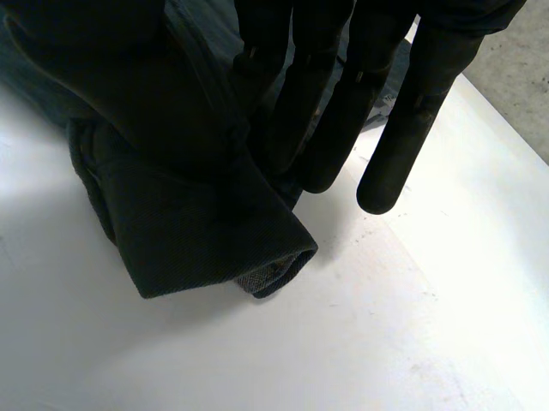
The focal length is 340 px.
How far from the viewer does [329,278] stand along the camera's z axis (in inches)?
5.60

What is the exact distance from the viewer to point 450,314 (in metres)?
0.172

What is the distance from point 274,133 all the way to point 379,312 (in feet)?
0.295

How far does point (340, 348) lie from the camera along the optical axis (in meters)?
0.130

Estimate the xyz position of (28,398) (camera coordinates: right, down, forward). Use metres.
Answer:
(-0.062, 0.051, 0.086)

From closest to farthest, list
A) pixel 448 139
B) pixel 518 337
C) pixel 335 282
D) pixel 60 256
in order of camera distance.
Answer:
pixel 60 256 → pixel 335 282 → pixel 518 337 → pixel 448 139

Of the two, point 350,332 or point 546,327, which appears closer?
point 350,332

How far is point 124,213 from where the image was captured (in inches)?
3.73

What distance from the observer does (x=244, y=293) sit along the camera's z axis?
121mm

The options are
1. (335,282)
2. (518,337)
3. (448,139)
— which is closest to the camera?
(335,282)

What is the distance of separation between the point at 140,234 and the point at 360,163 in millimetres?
149

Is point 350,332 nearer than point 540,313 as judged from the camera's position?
Yes

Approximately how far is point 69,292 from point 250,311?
0.058 meters

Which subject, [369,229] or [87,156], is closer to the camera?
[87,156]

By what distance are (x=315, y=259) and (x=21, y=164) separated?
4.36 inches

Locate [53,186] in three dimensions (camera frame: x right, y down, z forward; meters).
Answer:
(-0.071, -0.005, 0.109)

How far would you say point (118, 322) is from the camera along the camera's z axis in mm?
101

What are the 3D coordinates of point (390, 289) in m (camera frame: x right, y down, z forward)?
(0.056, 0.041, 0.157)

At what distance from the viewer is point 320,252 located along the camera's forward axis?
14.6 cm

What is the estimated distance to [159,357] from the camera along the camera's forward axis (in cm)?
10.2

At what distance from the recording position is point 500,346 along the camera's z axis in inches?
7.22

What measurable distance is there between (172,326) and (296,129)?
84 mm

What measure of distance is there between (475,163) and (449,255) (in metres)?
0.181
